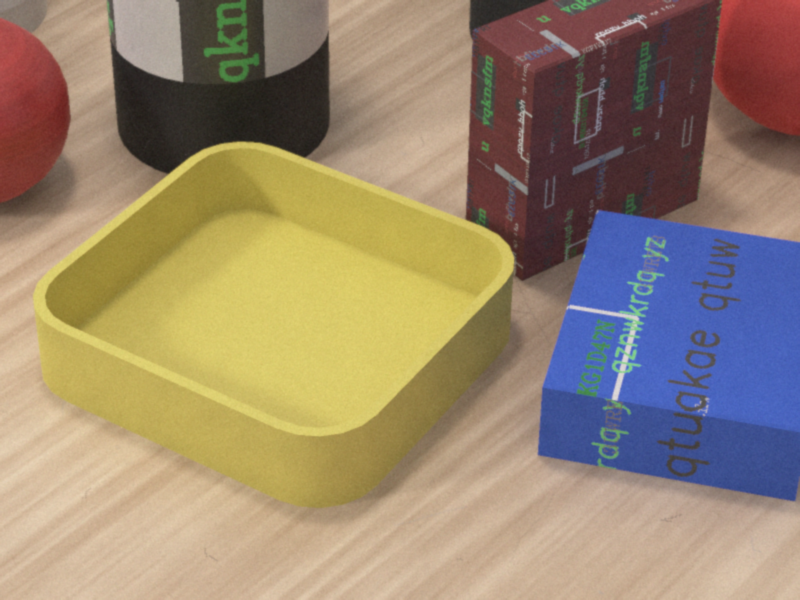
[request] Judge whether the tray at pixel <276, 321> lies more than 30 cm away from the camera. (yes/no)
[reply] yes
[request] How far off is pixel <36, 179> from whoever took this picture, in centimetres?
[reply] 72.6 cm
[request] Range to the box at pixel <586, 119>, in centimetres?
[reply] 68.5 cm
